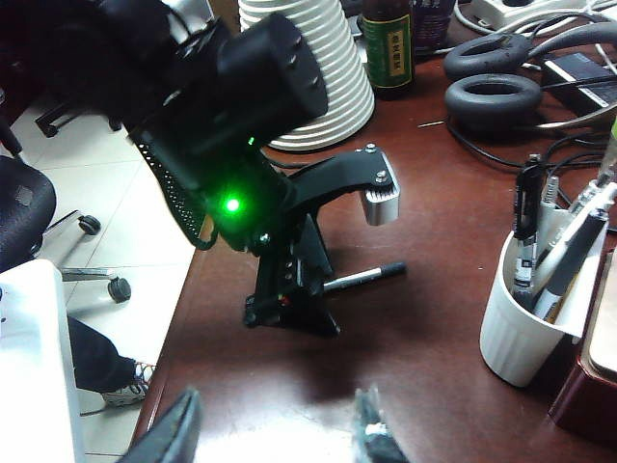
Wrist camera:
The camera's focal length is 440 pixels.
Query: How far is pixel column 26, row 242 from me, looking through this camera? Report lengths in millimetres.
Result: Roughly 1124 millimeters.
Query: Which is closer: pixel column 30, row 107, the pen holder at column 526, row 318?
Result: The pen holder at column 526, row 318.
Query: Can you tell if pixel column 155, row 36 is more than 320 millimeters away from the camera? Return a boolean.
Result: False
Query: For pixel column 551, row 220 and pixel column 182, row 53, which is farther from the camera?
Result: Pixel column 551, row 220.
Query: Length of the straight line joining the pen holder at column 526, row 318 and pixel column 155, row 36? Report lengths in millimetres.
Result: Roughly 260 millimeters.
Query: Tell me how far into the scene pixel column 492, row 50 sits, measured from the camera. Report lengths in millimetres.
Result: Roughly 548 millimeters.
